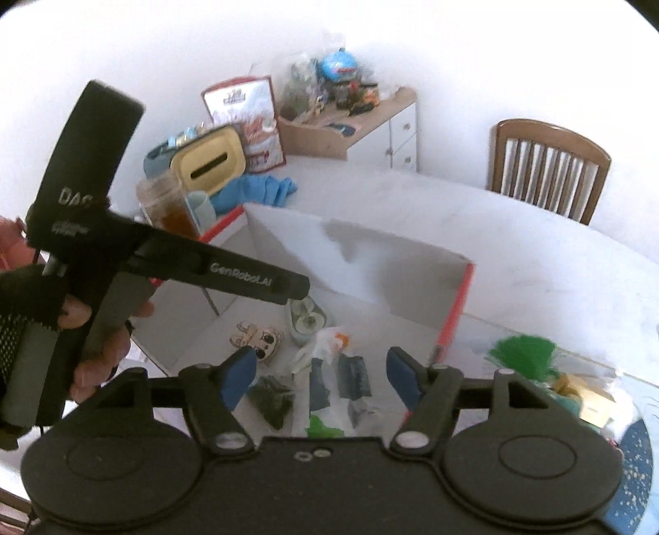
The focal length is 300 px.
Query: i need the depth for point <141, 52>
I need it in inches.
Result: Maybe 18.1 inches.
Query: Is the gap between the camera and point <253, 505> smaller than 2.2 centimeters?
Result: no
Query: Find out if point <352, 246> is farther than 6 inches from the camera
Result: yes
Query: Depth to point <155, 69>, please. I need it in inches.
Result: I'd say 20.1 inches.
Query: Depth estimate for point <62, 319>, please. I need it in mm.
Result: I'd estimate 100 millimeters.
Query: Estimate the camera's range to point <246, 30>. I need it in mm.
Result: 659 millimeters or so.
